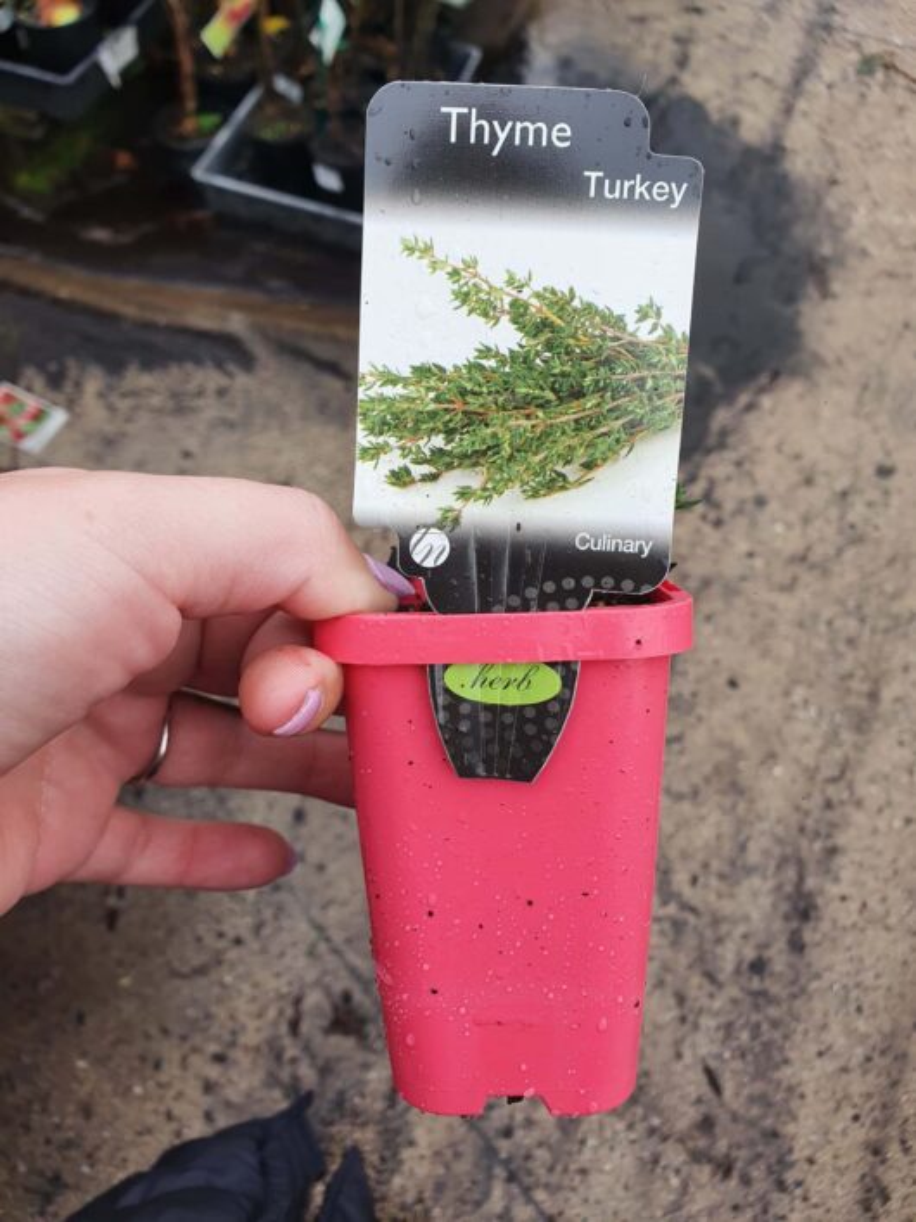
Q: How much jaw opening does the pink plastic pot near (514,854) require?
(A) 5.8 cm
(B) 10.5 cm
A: (A)
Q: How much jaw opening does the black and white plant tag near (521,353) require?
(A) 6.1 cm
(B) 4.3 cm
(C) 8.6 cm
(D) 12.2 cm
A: (A)
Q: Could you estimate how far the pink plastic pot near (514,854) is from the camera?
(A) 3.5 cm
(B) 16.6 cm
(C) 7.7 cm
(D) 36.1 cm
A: (D)
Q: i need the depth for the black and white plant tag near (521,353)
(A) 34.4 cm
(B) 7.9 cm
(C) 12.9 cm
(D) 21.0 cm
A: (A)
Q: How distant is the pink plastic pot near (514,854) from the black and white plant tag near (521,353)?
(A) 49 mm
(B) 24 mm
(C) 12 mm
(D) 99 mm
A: (D)
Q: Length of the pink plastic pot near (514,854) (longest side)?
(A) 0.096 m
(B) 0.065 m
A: (A)
